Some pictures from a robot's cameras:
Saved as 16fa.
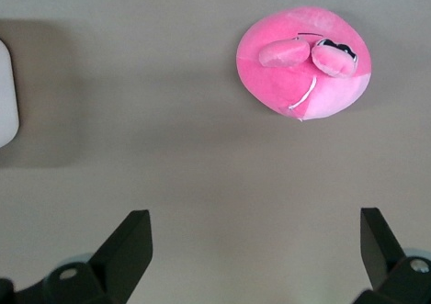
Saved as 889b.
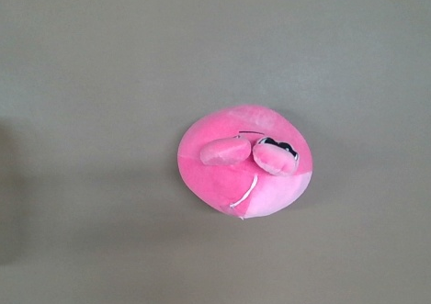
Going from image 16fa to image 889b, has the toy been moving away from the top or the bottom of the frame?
The top.
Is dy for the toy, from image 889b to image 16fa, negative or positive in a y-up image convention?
Positive.
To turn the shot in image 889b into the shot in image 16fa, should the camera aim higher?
No.
